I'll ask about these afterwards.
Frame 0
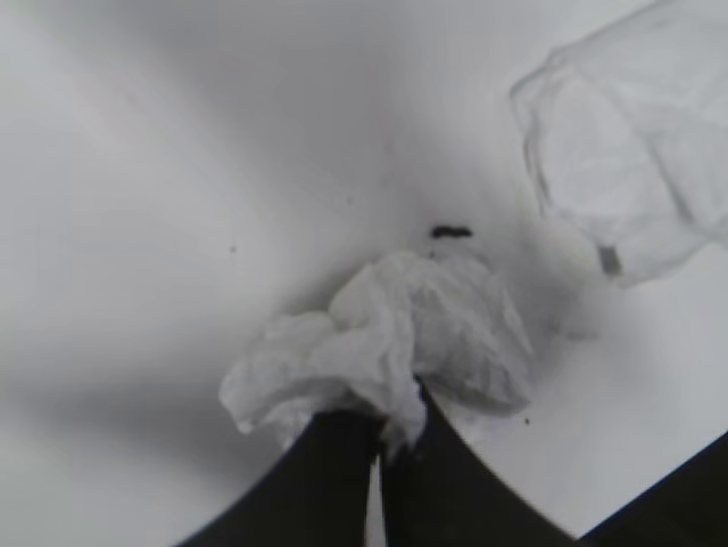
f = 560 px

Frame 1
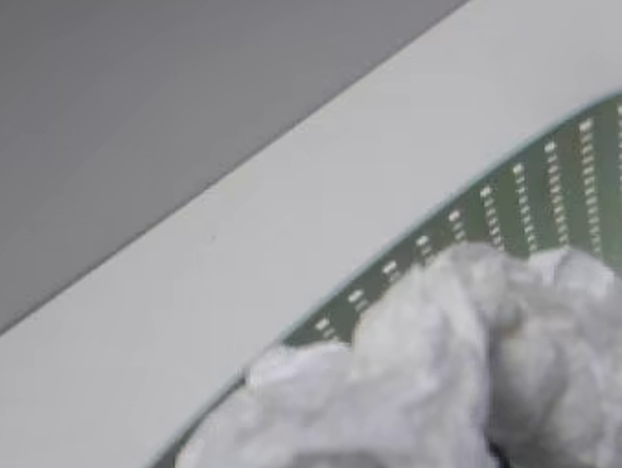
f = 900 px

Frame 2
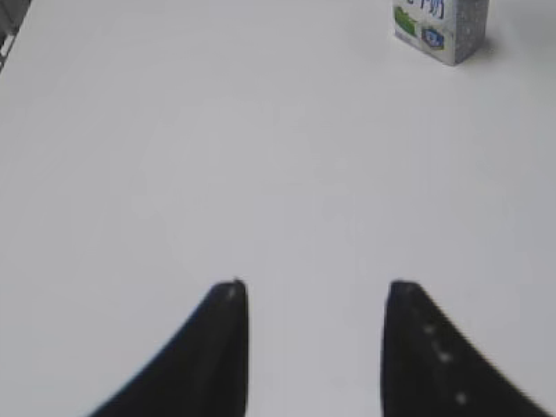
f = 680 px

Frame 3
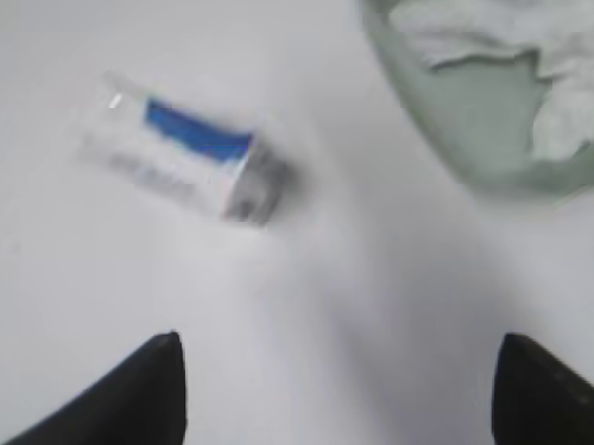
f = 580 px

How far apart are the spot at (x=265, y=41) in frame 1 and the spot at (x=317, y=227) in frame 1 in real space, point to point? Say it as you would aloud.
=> Eight centimetres.
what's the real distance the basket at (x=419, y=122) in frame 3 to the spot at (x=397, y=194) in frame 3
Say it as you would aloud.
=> Four centimetres.
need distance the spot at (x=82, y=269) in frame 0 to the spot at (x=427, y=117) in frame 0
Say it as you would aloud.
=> Eight centimetres.
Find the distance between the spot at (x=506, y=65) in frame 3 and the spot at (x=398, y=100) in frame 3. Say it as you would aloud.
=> Seven centimetres.
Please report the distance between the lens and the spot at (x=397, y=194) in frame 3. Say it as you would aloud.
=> Thirty-four centimetres.
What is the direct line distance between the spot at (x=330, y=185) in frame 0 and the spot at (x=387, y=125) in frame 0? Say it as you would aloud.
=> Two centimetres.
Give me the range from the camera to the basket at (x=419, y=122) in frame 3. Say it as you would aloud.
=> Thirty-four centimetres.
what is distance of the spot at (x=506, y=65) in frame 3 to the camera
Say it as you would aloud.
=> Thirty-four centimetres.
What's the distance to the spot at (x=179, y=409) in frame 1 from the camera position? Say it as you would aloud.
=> Thirty-three centimetres.
